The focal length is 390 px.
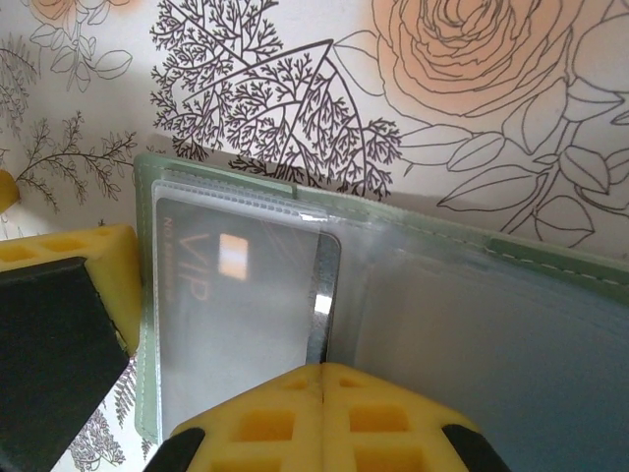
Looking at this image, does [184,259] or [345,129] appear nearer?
[345,129]

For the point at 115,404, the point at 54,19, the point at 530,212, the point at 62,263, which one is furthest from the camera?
the point at 115,404

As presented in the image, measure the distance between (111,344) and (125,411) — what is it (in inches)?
3.13

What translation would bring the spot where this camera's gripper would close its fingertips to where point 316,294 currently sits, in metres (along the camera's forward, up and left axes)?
(0.001, 0.021, 0.001)

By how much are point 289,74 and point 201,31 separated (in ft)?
0.103

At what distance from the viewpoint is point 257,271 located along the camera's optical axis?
10.2 centimetres

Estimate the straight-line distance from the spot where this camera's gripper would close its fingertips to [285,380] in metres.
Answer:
0.016

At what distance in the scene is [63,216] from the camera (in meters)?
0.160

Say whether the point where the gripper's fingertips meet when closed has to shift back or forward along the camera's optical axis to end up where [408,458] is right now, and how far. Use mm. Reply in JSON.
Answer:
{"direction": "back", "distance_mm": 35}

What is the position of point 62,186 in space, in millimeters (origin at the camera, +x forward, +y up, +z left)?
(155, 20, 104)

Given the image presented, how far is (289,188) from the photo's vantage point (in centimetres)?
9.4

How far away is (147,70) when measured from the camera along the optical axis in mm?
116

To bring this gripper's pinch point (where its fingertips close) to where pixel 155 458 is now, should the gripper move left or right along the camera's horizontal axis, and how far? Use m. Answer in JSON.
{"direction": "left", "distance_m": 0.025}

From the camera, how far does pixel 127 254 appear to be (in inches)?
4.54

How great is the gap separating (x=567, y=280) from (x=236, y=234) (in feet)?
0.248

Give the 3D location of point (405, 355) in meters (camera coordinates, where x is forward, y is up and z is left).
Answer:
(0.086, -0.027, -0.020)

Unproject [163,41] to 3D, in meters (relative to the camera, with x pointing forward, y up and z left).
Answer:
(0.110, 0.056, 0.044)

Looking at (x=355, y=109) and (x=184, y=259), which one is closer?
(x=355, y=109)

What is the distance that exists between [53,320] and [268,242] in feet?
0.174

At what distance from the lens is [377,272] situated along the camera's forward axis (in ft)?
0.282

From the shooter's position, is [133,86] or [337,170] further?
[133,86]

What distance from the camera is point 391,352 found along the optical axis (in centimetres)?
8.8

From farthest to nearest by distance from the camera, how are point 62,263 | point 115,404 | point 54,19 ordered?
point 115,404 > point 54,19 > point 62,263

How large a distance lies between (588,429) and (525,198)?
0.145 feet

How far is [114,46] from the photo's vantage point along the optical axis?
122 millimetres

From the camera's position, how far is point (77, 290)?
92mm
